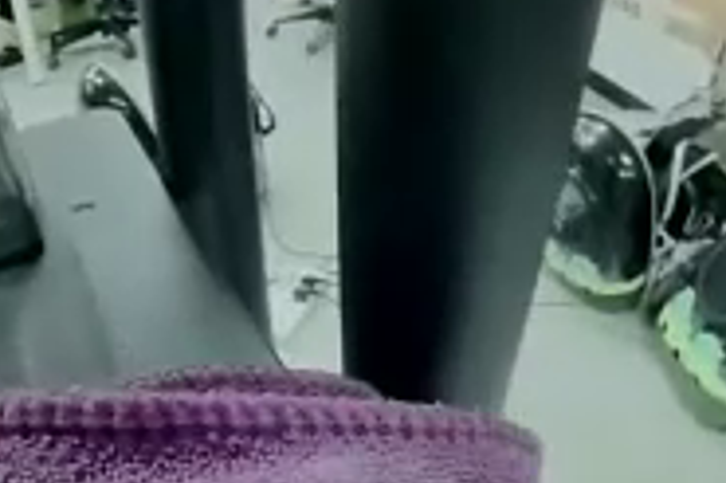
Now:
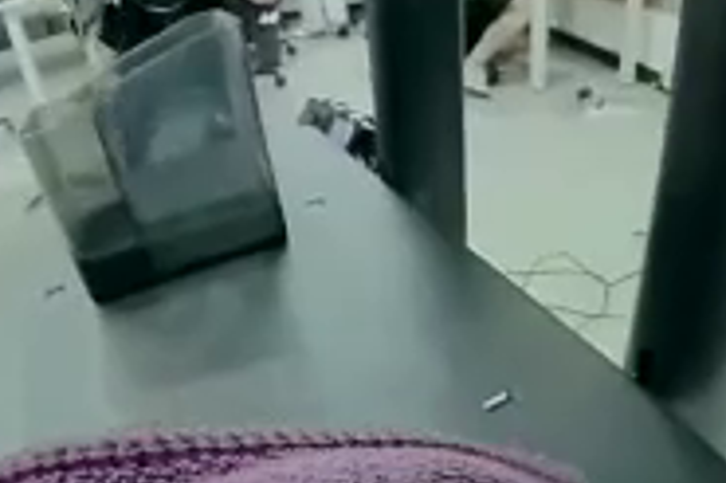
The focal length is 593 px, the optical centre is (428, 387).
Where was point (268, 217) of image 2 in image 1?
[19, 231]
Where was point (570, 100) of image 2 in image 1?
hidden
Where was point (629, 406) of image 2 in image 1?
hidden
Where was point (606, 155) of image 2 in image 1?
hidden
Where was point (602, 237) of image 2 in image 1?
hidden
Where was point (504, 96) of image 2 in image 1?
hidden
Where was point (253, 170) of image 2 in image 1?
out of view
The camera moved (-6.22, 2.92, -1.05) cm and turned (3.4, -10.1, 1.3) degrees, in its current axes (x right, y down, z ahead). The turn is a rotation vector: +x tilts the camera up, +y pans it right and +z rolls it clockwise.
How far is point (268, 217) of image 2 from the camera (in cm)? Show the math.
In image 1: (19, 231)
Lens distortion: too large to triangulate
Depth ≈ 26.9 cm
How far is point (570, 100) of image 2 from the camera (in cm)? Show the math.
In image 1: hidden, so can't triangulate
Depth ≈ 254.5 cm
